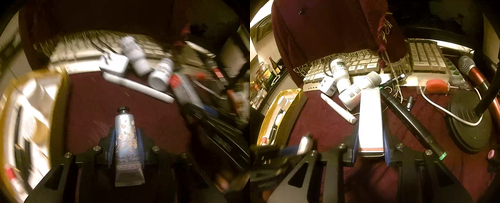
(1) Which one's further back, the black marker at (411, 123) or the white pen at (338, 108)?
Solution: the white pen
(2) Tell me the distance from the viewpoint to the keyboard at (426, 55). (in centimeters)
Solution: 16.9 centimetres
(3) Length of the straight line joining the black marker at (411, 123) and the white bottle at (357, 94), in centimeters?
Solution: 9.4 centimetres
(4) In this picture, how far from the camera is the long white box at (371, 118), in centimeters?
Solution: 11.6 centimetres
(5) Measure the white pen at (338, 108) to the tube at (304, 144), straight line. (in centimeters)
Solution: 9.5 centimetres
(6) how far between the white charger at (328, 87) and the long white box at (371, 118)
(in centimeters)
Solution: 13.4 centimetres
